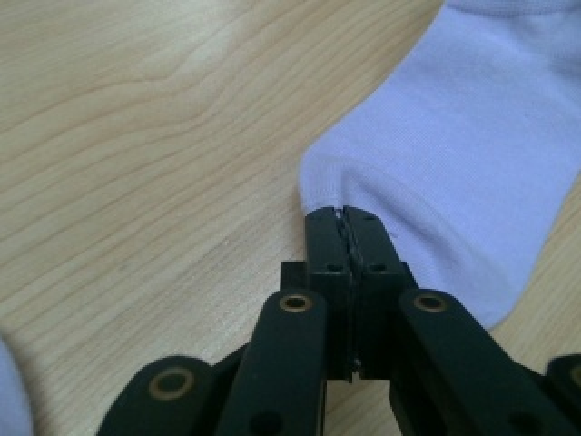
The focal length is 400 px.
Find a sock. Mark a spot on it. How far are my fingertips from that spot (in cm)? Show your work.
Where the fingertips would meet: at (331, 244), depth ≈ 11.4 cm
Sock: at (456, 155), depth ≈ 14.2 cm
Ahead = object depth − fingertip depth = 14.2 − 11.4 = 2.8 cm
Right of the fingertips ≈ 4.8 cm
Down from the fingertips ≈ -3.0 cm
Total distance = √(ahead² + right² + down²) = √(2.8² + 4.8² + (-3.0)²) = 6.3 cm
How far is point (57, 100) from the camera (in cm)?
14.9
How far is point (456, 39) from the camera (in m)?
0.166
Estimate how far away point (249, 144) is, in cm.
14.6
